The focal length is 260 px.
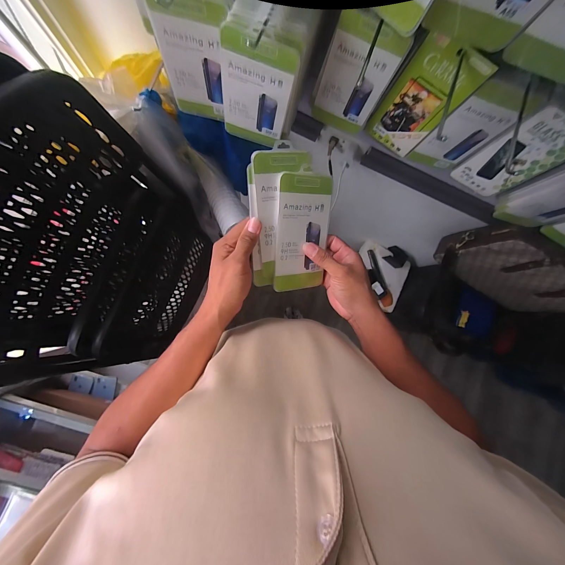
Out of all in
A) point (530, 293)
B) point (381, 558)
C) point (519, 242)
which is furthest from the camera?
point (530, 293)

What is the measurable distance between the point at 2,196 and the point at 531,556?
71.7 centimetres

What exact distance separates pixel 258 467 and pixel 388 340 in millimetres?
275

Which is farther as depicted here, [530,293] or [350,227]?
[350,227]

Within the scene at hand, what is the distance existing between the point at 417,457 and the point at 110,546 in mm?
184

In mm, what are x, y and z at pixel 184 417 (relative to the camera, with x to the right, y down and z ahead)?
(-75, 103, 196)

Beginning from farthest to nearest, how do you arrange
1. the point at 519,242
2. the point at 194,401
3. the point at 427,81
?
the point at 519,242 > the point at 427,81 > the point at 194,401

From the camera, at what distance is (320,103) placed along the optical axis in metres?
0.41

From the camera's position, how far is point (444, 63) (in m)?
0.31

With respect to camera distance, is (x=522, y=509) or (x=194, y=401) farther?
(x=194, y=401)

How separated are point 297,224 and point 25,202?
0.50 metres

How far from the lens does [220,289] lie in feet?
1.08

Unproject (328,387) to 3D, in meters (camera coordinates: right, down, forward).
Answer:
(0.038, 0.089, 0.217)

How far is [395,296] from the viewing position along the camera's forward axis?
1131 mm

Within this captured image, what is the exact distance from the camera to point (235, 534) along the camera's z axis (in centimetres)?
12.8

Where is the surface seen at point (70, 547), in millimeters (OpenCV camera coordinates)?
(-122, 153, 149)

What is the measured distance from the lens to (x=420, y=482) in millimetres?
153

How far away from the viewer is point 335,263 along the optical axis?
36.6 centimetres

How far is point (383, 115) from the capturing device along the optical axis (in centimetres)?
41.1

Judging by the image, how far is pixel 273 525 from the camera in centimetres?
13.1

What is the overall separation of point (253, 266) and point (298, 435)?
240mm

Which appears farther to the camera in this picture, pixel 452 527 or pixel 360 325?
pixel 360 325

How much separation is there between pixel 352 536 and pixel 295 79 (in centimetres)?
40.8
